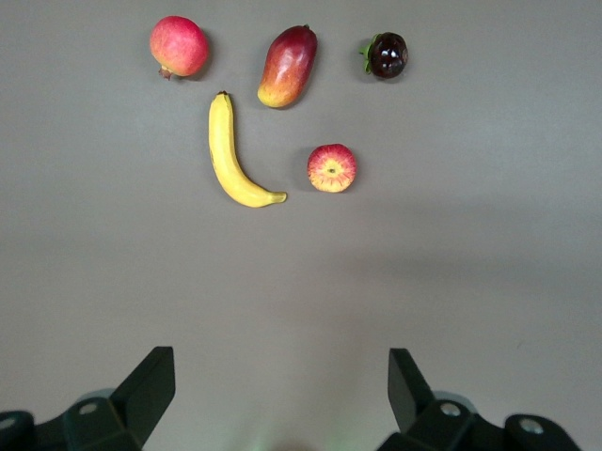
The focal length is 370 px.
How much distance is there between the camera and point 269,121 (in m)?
0.586

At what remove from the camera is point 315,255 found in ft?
2.056

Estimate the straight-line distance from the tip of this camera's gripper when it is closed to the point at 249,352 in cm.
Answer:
53.7

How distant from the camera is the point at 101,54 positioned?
0.574 meters

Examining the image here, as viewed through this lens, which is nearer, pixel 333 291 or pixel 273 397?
pixel 333 291

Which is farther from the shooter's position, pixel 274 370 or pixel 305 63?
pixel 274 370

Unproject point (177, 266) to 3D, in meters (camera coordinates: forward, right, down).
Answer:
(0.640, -0.223, 0.065)

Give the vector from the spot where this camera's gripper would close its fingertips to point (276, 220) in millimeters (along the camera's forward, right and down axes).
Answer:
(453, -37, -78)

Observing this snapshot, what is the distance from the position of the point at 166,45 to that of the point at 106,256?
36.9 centimetres

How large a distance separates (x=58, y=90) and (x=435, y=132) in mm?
612

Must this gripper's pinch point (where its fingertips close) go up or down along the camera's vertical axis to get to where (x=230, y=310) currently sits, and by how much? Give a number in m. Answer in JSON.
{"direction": "down", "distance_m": 0.083}

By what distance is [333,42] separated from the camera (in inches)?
21.99

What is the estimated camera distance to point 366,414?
683mm

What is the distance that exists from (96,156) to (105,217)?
4.10 inches

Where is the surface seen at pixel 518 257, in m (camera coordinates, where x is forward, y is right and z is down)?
(0.613, 0.363, 0.048)

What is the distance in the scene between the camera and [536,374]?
0.653 m

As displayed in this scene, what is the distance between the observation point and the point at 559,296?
0.623 m

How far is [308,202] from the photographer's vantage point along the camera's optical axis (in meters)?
0.609

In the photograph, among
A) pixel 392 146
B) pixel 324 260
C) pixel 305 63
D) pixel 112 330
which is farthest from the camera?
pixel 112 330

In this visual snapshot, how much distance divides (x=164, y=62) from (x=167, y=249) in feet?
0.986

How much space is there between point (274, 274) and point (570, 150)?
522mm

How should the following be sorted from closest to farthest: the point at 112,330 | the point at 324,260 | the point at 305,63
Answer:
the point at 305,63 → the point at 324,260 → the point at 112,330

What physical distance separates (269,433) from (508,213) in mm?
593

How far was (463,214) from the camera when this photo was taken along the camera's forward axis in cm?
60.2

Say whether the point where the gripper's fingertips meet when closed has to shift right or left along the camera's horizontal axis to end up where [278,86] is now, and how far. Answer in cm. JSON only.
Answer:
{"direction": "left", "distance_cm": 2.6}

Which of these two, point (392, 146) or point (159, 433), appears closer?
point (392, 146)

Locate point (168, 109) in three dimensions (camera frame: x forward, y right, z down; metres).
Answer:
(0.588, -0.219, -0.195)
